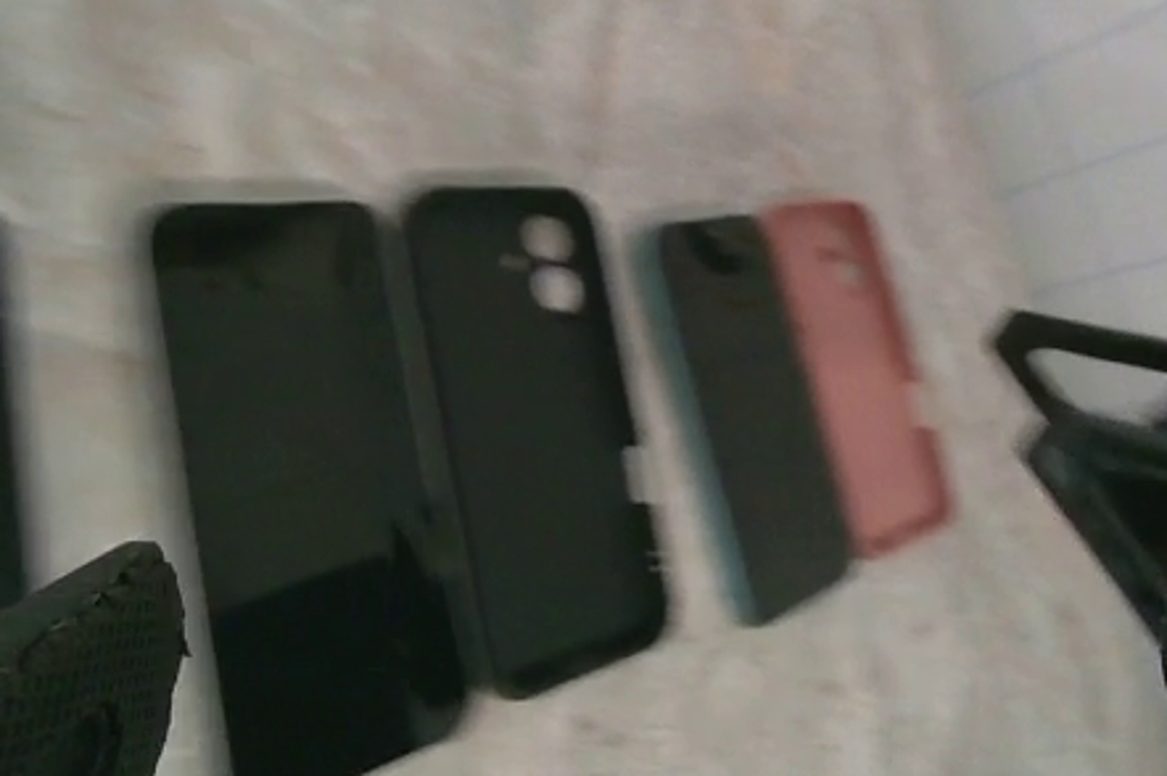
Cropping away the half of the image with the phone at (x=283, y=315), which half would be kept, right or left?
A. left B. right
B.
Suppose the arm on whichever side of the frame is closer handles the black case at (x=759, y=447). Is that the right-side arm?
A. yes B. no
A.
